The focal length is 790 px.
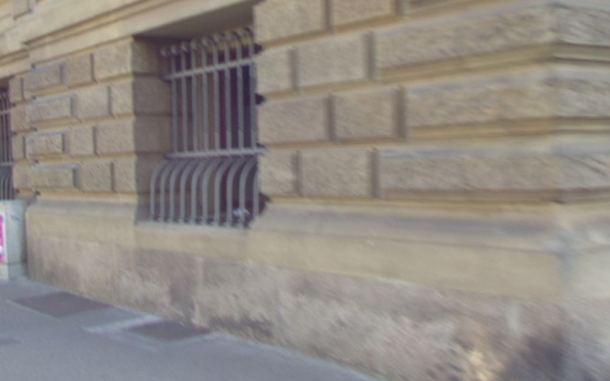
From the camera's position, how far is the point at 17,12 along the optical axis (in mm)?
10509

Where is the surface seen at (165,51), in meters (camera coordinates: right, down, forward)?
(-1.39, -1.35, 7.80)

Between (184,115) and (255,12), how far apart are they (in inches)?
88.1

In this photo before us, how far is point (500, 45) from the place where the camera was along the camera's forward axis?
178 inches

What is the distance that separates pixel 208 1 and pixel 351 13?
6.11 ft

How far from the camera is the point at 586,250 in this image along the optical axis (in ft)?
14.1

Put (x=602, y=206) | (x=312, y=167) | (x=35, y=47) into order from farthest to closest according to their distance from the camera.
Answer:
(x=35, y=47)
(x=312, y=167)
(x=602, y=206)

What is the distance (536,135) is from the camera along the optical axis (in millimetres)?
4523

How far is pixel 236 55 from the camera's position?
8.02 m

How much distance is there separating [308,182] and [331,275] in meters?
0.72

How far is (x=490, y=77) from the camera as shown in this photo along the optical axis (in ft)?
15.3

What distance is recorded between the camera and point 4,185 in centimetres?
1217

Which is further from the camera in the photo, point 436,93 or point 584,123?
point 436,93

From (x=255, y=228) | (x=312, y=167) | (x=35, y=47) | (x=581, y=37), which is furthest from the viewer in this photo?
(x=35, y=47)

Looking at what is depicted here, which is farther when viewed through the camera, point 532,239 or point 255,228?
point 255,228

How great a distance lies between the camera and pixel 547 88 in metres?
4.32

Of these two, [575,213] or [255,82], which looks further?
[255,82]

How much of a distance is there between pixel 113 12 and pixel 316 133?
3.15m

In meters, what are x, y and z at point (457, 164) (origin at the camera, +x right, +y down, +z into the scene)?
(0.91, -0.15, 4.80)

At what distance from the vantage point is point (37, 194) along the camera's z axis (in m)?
9.59

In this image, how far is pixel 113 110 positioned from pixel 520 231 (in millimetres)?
4836

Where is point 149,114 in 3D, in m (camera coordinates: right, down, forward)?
(-1.57, -0.75, 7.84)

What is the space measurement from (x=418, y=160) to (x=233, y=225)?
8.36ft
